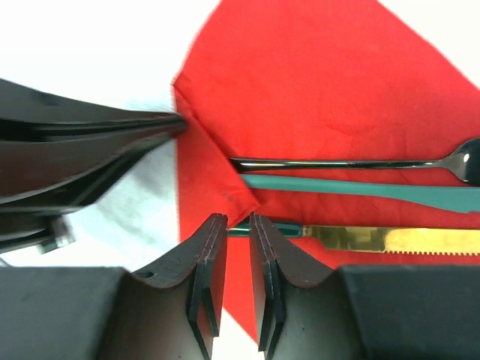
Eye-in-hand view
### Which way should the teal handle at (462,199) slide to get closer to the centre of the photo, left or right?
Left.

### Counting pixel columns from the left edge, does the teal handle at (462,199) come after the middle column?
Yes.

